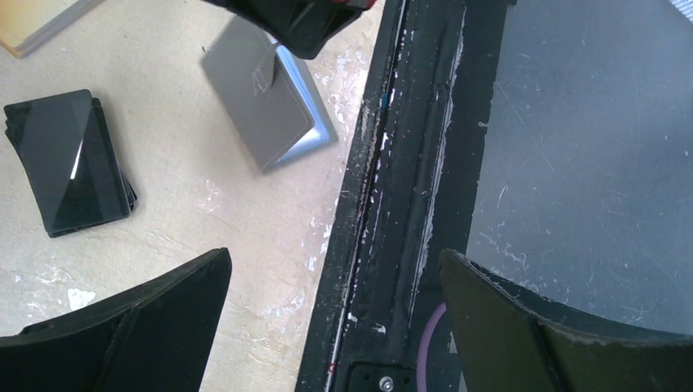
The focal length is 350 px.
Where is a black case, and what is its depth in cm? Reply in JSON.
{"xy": [69, 162], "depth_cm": 25.3}
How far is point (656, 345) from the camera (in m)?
0.044
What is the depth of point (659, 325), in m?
0.430
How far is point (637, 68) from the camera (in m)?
0.442
